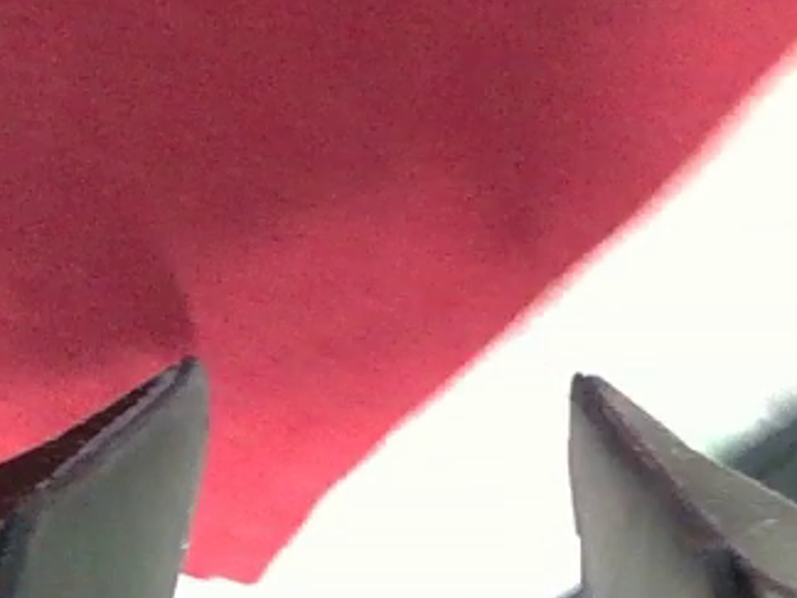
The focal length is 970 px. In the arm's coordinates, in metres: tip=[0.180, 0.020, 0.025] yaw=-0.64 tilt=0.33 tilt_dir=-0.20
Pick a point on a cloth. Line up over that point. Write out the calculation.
Cloth: at (107, 28)
Going straight down, the gripper lands at: (346, 287)
Gap right in the picture ≈ -0.029 m
Gap up in the picture ≈ 0.054 m
Picture right, in the arm's axes = (cos(yaw), sin(yaw)) = (cos(-0.64), sin(-0.64)) = (0.802, -0.597)
Picture up, in the arm's axes = (-sin(yaw), cos(yaw)) = (0.597, 0.802)
Move = gap right × picture right + gap up × picture up = -0.029 × (0.802, -0.597) + 0.054 × (0.597, 0.802) = (0.009, 0.061) m
Target = tip + move = (0.180, 0.020) + (0.009, 0.061) = (0.189, 0.081) m
Distance to move = √(0.009² + 0.061²) = 0.062 m
Already lined up (within 0.02 m)? 0.062 ≥ 0.02, so no
